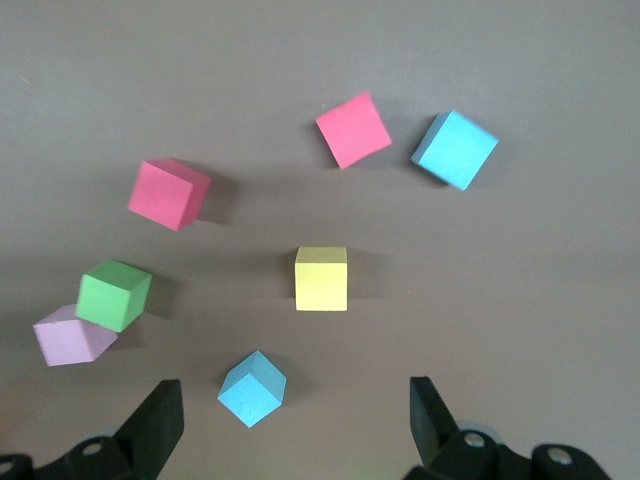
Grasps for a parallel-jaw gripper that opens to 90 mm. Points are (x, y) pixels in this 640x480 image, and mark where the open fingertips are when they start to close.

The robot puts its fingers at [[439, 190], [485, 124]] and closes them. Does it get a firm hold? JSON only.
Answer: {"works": true}

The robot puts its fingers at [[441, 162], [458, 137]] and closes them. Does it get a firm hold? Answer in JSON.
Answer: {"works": false, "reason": "too_narrow"}

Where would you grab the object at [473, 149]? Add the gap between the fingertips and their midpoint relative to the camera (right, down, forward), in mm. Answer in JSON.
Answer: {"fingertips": [[428, 183], [472, 114]], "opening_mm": 86, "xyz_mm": [141, -101, 426]}

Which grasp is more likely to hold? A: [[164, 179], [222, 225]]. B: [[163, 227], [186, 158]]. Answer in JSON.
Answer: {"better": "B", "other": "finger_hits_object"}

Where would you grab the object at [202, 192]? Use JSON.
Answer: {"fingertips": [[153, 156], [191, 226]]}

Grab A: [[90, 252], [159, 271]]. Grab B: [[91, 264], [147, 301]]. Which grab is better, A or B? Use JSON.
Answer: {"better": "B", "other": "slips"}

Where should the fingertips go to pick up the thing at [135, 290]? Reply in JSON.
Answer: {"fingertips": [[96, 263], [135, 322]]}

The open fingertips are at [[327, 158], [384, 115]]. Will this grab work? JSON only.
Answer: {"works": true}

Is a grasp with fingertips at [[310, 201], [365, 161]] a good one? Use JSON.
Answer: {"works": false, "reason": "finger_hits_object"}

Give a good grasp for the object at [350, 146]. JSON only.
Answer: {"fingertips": [[320, 148], [386, 113]]}

